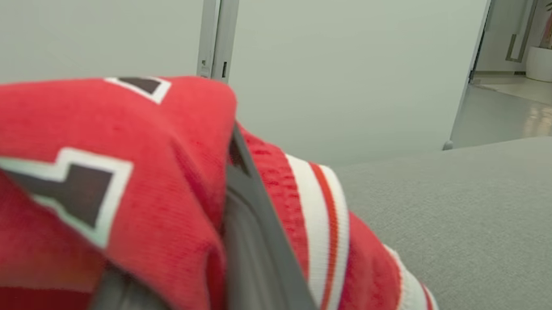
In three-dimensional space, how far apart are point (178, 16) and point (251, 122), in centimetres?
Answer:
31.5 cm
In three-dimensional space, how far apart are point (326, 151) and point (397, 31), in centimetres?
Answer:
38.5 cm
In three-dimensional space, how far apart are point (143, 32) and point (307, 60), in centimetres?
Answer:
43.1 cm
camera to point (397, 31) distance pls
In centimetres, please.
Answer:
114.6 cm
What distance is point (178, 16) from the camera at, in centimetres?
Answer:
72.5 cm
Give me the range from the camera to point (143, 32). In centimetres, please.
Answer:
69.1 cm
